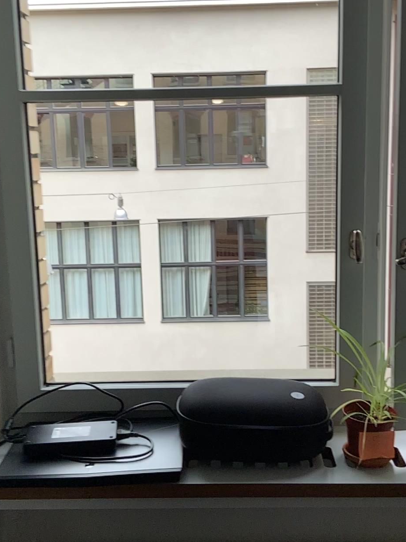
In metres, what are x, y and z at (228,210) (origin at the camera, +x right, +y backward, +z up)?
(0.13, -3.51, 0.30)

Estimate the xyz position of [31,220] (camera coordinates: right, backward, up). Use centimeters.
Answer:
(-40, -166, 12)

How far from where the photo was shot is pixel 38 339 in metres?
1.73

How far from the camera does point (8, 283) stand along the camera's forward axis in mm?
1672

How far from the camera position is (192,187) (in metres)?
3.51

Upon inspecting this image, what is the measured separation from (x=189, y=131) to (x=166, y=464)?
2.55 meters

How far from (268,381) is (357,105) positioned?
653 millimetres

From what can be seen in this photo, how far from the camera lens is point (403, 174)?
1.48 meters

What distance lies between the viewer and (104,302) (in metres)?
4.15

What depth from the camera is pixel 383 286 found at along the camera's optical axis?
1.59 m

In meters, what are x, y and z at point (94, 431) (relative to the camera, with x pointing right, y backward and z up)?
(-0.24, -1.58, -0.36)

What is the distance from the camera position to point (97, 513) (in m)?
1.67

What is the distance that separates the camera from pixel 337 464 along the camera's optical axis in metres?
1.51

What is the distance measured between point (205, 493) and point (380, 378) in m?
0.47

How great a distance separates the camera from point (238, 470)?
152 centimetres

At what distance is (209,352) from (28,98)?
2382 millimetres
